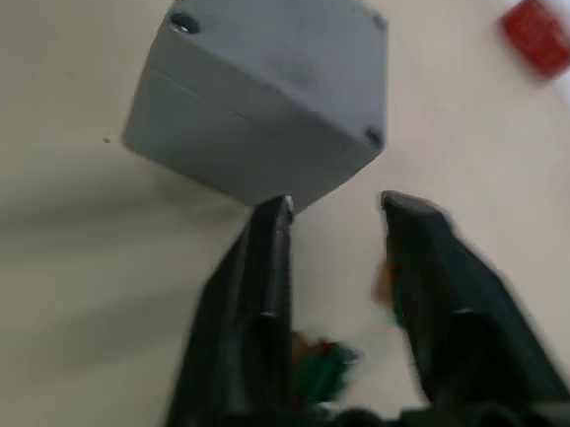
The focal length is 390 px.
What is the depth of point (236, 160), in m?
0.12
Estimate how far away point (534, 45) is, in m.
0.44
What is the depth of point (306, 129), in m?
0.11
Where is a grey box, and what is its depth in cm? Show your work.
Position in the image: (260, 97)
Opposite edges: (159, 27), (384, 130)
Apparent size = √((384 − 159)² + (130 − 27)²) = 247 px
True size ≈ 6.8 cm
Depth = focal length × true size ÷ apparent size = 390 × 6.8 ÷ 247 = 10.7 cm
